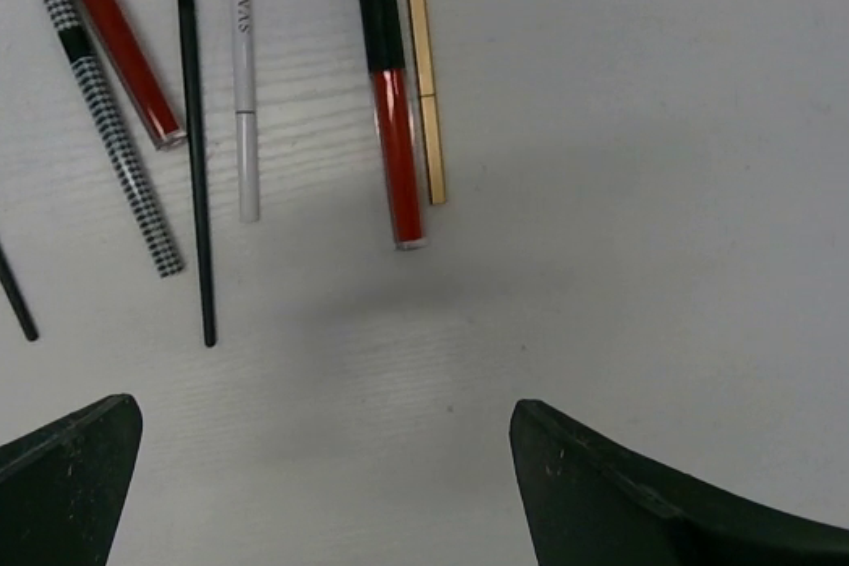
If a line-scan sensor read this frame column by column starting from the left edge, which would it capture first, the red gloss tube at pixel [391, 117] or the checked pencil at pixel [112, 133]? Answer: The checked pencil.
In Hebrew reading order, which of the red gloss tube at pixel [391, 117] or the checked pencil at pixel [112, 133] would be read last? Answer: The checked pencil.
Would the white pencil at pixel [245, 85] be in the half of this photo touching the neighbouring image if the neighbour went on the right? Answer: No.
